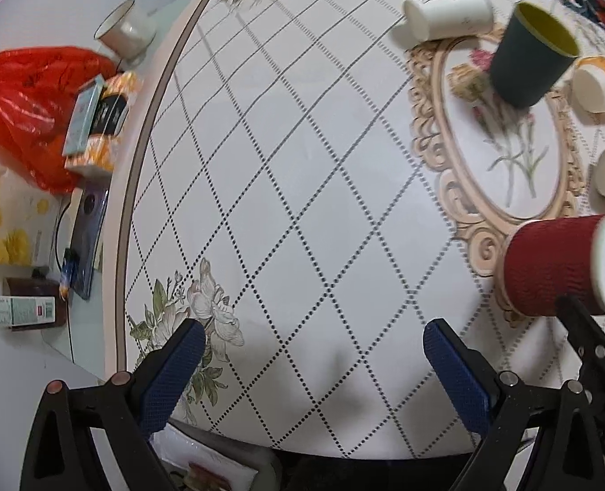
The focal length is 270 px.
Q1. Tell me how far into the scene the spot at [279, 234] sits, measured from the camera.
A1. 23.8 cm

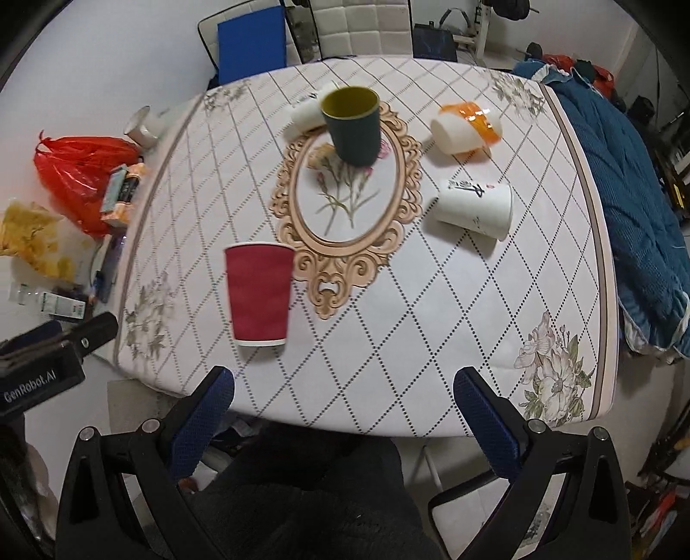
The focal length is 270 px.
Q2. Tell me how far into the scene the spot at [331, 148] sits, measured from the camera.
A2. 37.4 cm

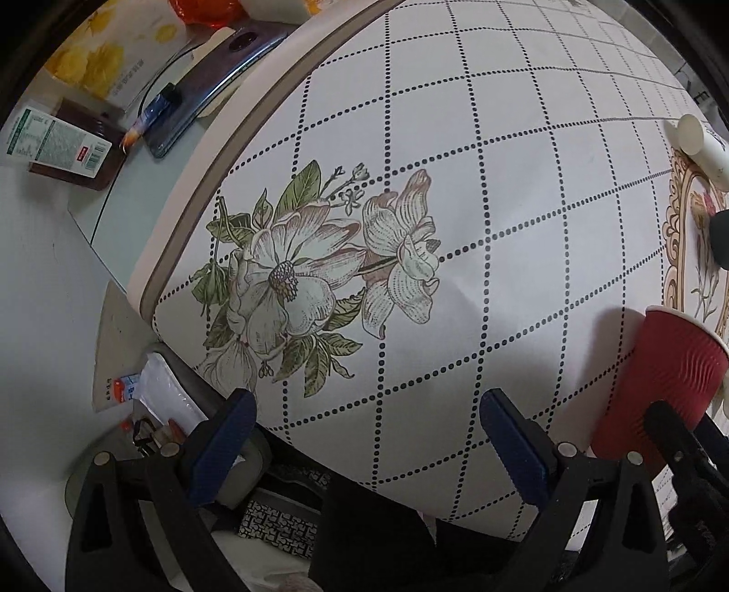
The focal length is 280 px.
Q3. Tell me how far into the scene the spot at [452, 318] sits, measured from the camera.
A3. 15.1 cm

